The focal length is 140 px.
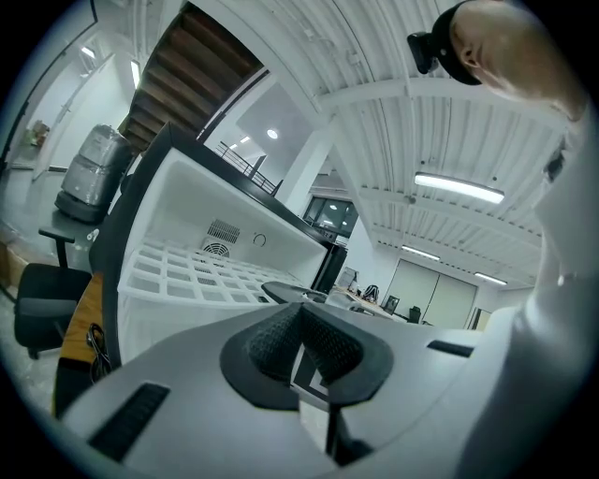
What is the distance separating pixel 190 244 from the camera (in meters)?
0.297

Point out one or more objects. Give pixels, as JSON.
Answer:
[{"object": "shelf", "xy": [192, 273]}]

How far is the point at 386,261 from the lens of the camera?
511.7 centimetres

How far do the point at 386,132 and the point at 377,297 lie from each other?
3375mm

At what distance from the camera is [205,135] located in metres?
1.769

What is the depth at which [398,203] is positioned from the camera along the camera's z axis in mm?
2251

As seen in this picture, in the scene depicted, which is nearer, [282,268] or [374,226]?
[282,268]

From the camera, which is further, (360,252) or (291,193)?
(360,252)

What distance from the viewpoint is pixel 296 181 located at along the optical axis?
1330mm

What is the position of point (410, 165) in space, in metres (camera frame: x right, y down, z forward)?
(1.457, -0.959, 1.461)

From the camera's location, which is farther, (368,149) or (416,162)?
(368,149)

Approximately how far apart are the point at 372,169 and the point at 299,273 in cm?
239.9

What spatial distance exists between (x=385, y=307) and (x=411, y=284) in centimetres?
134.8

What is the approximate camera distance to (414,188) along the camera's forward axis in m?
1.878

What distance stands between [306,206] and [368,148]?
203.70 inches

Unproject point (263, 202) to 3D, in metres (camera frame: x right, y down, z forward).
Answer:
(-0.054, -0.053, 0.204)

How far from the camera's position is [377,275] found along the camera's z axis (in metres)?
5.143

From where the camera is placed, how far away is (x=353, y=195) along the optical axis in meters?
2.717
